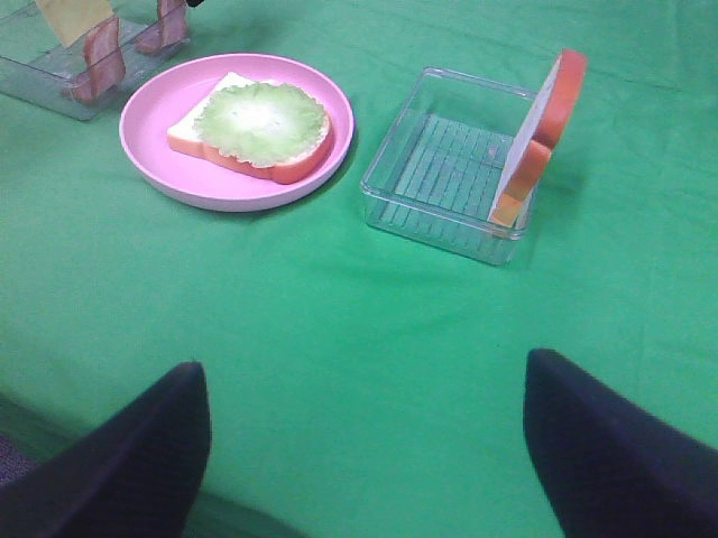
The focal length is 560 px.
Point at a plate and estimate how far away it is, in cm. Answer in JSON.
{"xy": [191, 179], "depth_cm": 49.0}
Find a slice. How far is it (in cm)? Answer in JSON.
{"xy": [263, 133], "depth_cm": 49.4}
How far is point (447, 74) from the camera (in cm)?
55.4
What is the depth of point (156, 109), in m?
0.534
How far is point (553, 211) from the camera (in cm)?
49.6
